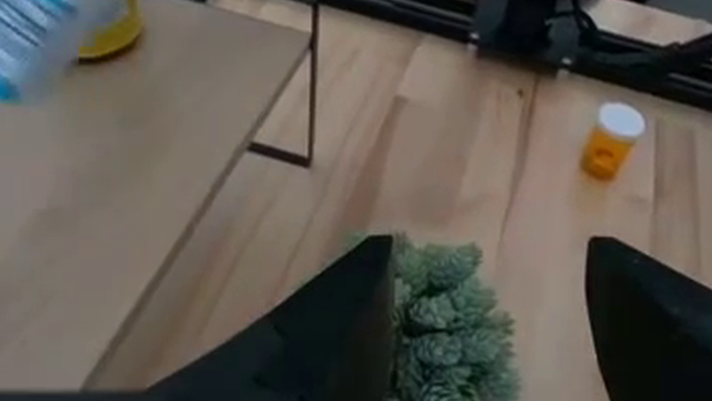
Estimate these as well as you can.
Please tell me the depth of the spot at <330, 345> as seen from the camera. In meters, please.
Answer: 0.070 meters
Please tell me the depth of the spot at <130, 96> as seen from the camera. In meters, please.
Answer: 0.449 meters
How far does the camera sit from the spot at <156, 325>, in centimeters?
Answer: 51.1 centimeters
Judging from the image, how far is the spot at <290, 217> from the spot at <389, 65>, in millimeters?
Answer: 233 millimeters
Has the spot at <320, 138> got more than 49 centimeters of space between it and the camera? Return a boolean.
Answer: true
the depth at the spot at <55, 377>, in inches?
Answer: 13.0 inches
